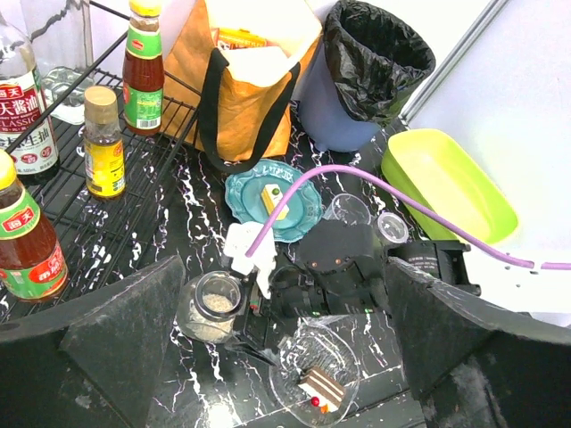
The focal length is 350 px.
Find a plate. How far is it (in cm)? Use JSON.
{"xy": [244, 186], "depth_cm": 71.1}
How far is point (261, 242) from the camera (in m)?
0.34
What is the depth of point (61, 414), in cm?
7.1
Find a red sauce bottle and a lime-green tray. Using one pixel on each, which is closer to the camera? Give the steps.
Red sauce bottle: pixel (144, 71), depth ≈ 44.0 cm
Lime-green tray: pixel (425, 164), depth ≈ 100.2 cm
Compare the depths: 44.0 < 100.2
Answer: red sauce bottle
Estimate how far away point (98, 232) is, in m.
0.55
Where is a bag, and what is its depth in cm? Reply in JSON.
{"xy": [246, 85], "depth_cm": 51.1}
